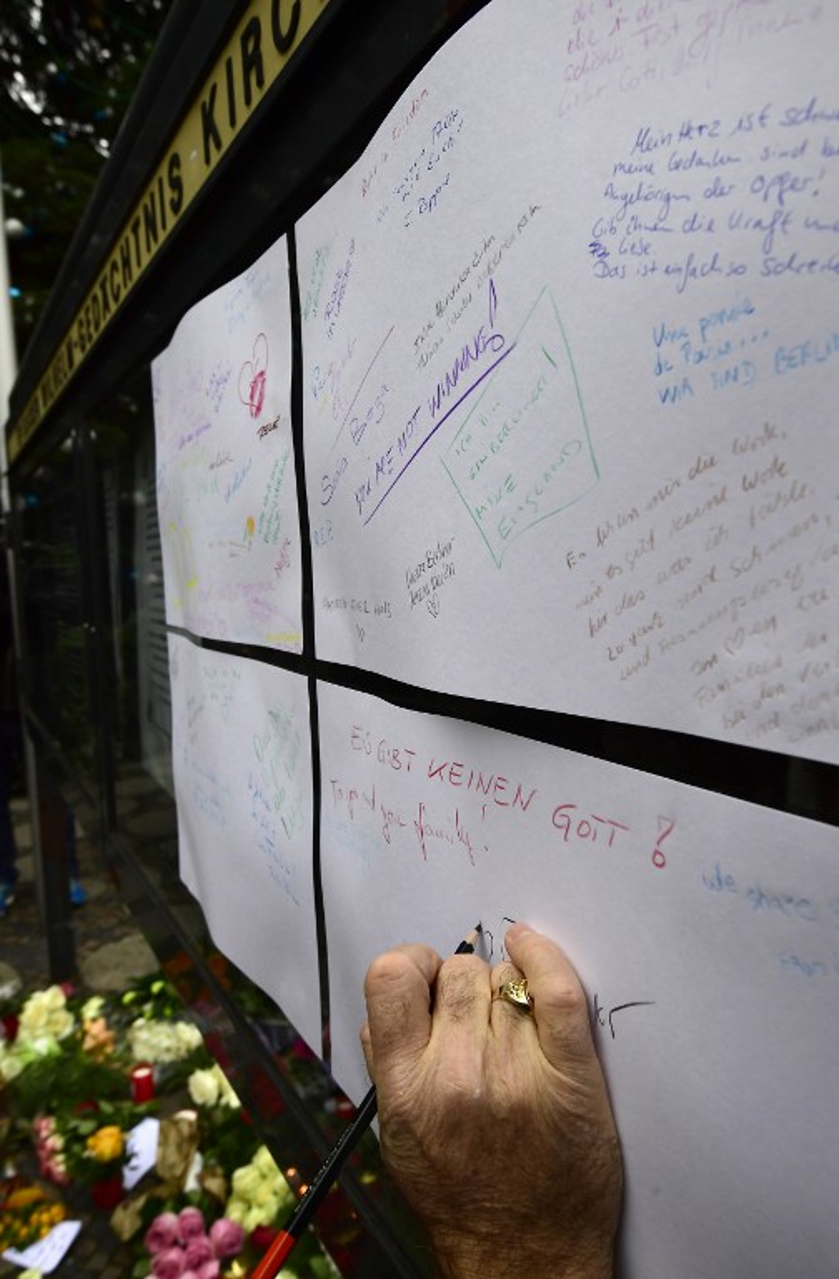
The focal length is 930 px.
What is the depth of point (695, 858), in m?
0.712
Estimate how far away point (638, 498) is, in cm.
71.4
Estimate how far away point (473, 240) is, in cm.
82.7
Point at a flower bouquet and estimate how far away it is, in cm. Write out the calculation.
Pixel: (190, 1244)
Edge pixels: (147, 1251), (243, 1238)
Span in pixels = sqrt((243 - 147)^2 + (1251 - 1238)^2) = 97 px
Real span ≈ 20.0 cm
Depth = focal length * real span / span in pixels = 930 * 20.0 / 97 = 191.8 cm
